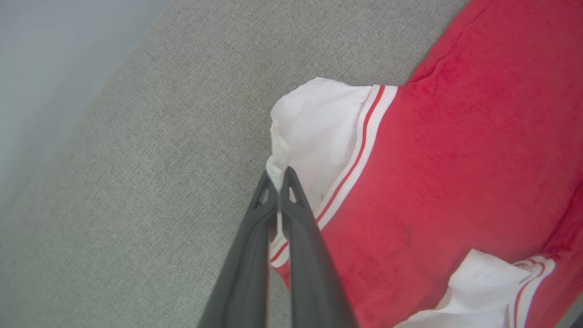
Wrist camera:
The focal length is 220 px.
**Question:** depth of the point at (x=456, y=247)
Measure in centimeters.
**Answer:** 17.5

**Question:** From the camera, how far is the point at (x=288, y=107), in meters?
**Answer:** 0.179

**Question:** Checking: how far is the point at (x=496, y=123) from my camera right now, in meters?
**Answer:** 0.178

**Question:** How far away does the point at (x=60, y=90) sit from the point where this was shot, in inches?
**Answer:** 12.3

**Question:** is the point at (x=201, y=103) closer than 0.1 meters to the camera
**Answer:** Nope.

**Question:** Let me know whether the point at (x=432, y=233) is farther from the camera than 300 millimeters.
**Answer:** Nope.

